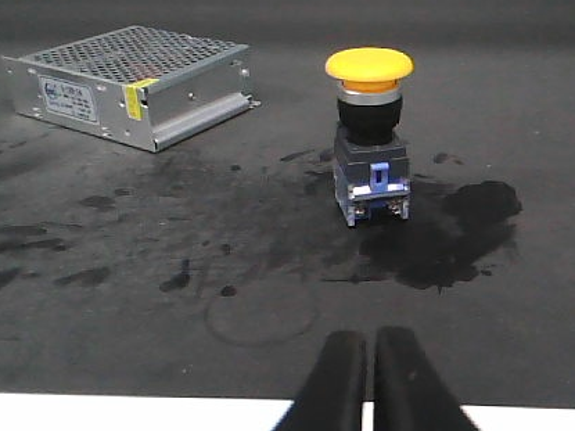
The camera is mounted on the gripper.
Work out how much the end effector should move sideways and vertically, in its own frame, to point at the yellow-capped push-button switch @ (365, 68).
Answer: right: 0.1 cm and up: 2.1 cm
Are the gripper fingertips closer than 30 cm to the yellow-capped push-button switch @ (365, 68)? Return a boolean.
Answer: true
